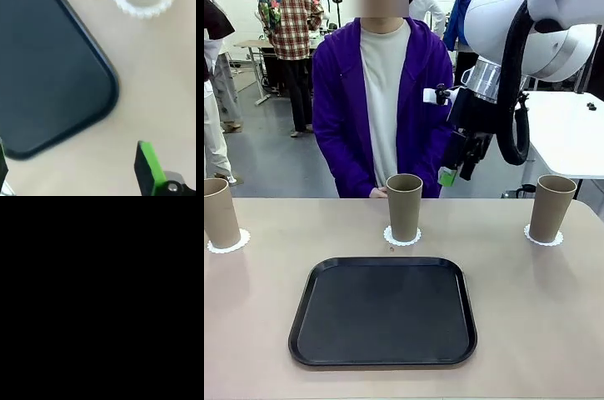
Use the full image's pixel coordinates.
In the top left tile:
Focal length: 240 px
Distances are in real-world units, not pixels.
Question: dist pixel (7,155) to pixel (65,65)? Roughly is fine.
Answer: 8 inches

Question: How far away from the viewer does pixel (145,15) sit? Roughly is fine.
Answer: 13 inches

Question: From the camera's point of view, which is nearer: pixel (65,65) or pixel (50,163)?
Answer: pixel (65,65)

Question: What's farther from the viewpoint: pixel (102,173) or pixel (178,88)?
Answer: pixel (102,173)

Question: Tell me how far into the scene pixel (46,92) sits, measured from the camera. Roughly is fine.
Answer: 15 inches

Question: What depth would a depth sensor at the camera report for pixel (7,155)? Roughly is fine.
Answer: 17 inches

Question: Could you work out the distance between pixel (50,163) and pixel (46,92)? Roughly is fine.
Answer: 5 inches

